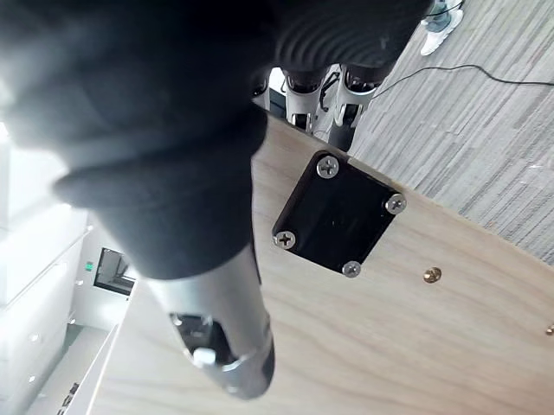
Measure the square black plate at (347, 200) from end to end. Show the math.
Real size: about 4.6 cm
Edge pixels: (313, 262), (367, 167)
Size in the image = sqrt((367 - 313)^2 + (262 - 167)^2) = 109 px
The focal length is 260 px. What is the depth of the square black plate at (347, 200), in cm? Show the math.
Depth = focal length * real size / size in the image = 260 * 4.6 / 109 = 11.0 cm
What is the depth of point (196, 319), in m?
0.06
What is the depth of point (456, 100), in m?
1.11
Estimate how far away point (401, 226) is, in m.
0.11
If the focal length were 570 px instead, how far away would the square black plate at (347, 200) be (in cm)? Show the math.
Depth = focal length * real size / size in the image = 570 * 4.6 / 109 = 24.1 cm
